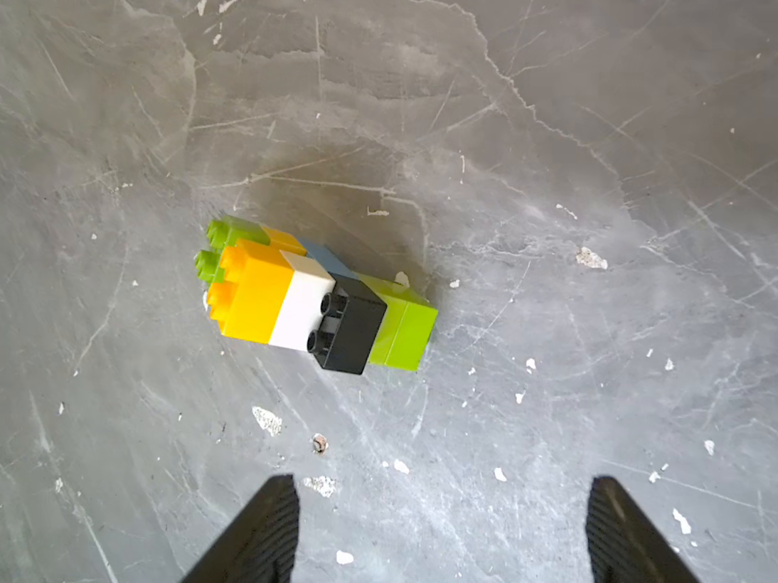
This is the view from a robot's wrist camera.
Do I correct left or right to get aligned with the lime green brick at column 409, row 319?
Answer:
left
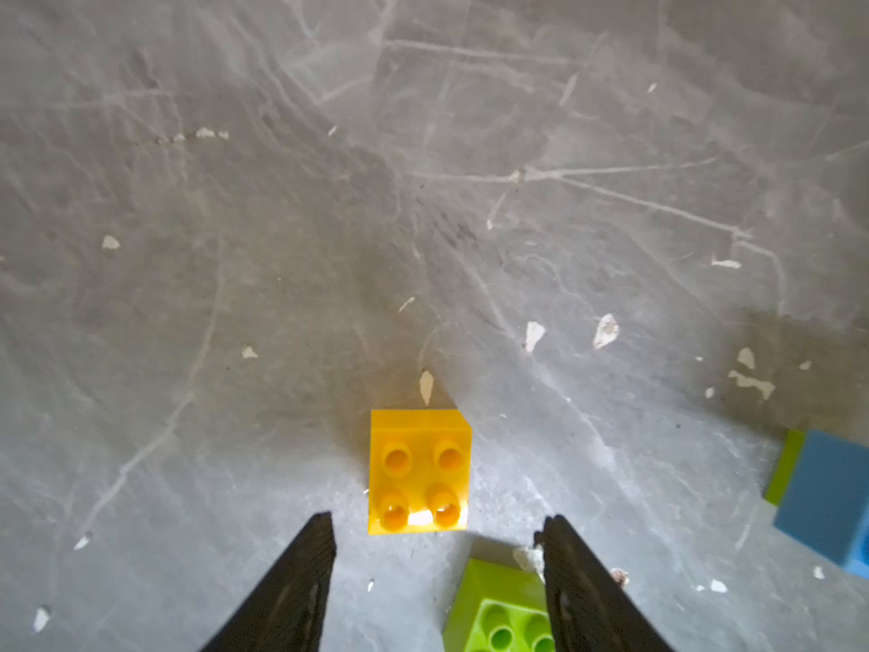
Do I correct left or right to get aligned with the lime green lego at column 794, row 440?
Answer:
right
